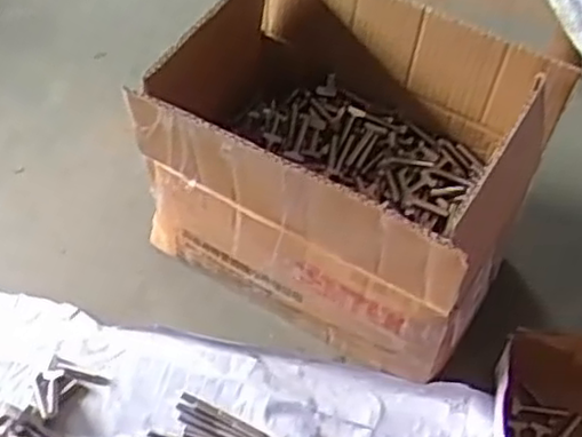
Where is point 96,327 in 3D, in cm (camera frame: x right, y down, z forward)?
(-21.3, 11.9, 87.3)

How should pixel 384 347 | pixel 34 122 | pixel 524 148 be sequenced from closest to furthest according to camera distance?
pixel 524 148 → pixel 384 347 → pixel 34 122

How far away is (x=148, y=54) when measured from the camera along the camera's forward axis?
1.11 meters

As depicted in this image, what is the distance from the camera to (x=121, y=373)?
84.3 cm

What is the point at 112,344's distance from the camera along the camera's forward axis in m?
0.86

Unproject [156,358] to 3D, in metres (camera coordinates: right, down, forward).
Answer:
(-0.144, 0.149, 0.850)

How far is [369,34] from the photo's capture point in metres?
0.83

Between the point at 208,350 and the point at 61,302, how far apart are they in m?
0.18

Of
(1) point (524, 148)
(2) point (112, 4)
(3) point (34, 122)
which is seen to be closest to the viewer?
(1) point (524, 148)

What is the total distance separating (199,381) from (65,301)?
199 millimetres

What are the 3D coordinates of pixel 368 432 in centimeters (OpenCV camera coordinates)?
(7.8, 21.5, 80.2)

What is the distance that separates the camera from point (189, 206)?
817 millimetres

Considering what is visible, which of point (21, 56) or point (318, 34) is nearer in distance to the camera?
point (318, 34)

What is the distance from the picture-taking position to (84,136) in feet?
3.39

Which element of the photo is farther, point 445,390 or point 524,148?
point 445,390

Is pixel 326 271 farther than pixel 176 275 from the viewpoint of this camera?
No

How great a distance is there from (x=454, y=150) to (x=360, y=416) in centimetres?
30.1

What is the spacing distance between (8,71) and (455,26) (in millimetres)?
631

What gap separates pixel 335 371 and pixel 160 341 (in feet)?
0.62

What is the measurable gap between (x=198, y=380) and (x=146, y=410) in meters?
0.06

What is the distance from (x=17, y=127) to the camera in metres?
1.04

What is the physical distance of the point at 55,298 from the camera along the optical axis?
924 millimetres

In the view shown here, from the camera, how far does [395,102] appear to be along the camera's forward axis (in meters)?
0.88
